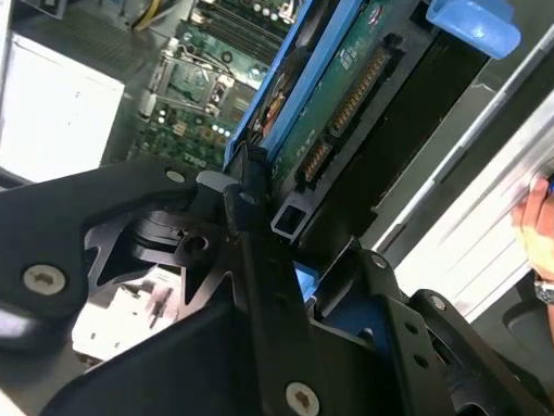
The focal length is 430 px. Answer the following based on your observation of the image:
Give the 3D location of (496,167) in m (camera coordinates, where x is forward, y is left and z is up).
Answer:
(0.513, -0.258, 0.047)

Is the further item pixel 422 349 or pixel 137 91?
pixel 137 91

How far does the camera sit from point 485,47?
0.096 metres

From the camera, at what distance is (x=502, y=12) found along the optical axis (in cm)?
9.3

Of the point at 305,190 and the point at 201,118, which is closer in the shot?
the point at 305,190

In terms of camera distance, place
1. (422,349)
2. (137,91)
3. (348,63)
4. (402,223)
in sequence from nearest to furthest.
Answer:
(422,349)
(348,63)
(402,223)
(137,91)

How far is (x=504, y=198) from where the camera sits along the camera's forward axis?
53.5cm

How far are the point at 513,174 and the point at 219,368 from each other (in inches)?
21.11

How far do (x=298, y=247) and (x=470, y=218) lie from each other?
48.5cm

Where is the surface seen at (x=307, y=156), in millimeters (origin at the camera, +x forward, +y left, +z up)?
(118, -8, 14)

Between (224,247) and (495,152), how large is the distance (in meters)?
0.270

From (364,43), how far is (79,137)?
275 millimetres

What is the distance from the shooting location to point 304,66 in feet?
0.523

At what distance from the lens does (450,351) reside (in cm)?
10.7

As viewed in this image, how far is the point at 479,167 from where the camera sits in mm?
315

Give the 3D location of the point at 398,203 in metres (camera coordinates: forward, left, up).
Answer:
(0.367, -0.101, 0.004)

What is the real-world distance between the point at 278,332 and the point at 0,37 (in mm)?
305

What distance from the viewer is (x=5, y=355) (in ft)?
0.202

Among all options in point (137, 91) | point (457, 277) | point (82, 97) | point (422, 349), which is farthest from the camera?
point (457, 277)

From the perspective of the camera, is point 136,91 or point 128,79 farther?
point 136,91

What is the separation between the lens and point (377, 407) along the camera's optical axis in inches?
3.03

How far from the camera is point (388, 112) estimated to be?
10.8 centimetres

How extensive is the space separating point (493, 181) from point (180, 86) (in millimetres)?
379
